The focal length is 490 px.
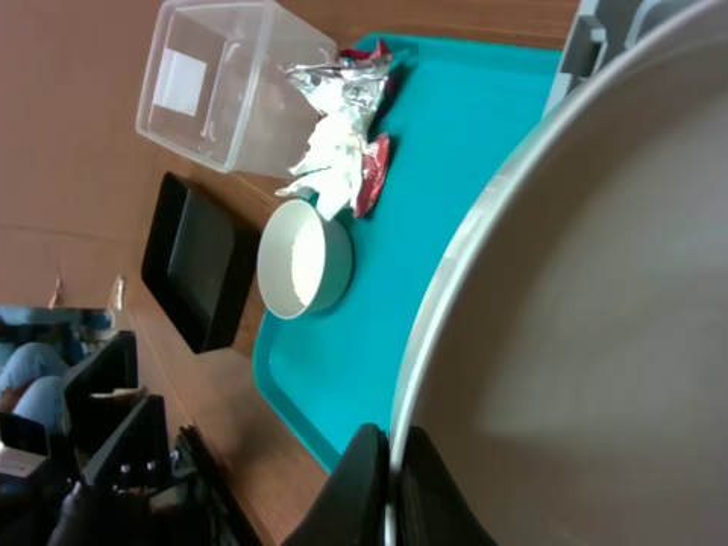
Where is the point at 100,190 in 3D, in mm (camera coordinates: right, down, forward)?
(-479, -151, 919)

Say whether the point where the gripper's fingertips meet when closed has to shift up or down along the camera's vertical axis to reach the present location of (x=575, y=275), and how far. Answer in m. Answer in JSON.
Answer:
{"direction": "up", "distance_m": 0.034}

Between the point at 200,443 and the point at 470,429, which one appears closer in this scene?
the point at 470,429

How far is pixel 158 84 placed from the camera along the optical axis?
2.340 feet

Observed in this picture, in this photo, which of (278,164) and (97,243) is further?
(97,243)

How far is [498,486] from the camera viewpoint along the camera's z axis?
0.397 feet

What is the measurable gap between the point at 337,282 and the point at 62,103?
651 millimetres

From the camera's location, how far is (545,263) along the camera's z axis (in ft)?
0.369

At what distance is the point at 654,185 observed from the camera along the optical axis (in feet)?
0.379

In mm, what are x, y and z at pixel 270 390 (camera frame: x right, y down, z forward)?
(-107, 136, 576)

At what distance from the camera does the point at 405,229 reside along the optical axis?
45.1 cm

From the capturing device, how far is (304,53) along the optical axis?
1.699 ft

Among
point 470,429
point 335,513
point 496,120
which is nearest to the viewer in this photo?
point 335,513

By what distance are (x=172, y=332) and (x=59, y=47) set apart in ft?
1.583

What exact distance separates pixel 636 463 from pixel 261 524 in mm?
551

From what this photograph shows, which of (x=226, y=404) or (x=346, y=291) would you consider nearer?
(x=346, y=291)

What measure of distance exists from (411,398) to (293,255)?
477 mm

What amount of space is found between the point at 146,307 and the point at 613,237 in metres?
0.914

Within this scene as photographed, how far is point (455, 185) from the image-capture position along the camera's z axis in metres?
0.414

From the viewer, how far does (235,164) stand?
1.666 feet

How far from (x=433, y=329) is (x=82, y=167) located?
96.7 centimetres

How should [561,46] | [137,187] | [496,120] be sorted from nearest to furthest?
[561,46], [496,120], [137,187]

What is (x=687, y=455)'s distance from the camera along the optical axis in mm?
140

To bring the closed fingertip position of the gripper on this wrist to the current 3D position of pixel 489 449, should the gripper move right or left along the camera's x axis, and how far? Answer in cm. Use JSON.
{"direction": "right", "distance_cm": 2.6}

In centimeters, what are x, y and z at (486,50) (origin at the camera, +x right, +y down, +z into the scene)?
(9.9, -17.9, 38.9)

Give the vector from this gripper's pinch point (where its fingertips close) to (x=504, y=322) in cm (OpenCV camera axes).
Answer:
(2.8, -2.3, 1.8)

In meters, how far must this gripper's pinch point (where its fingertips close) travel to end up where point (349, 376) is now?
0.402
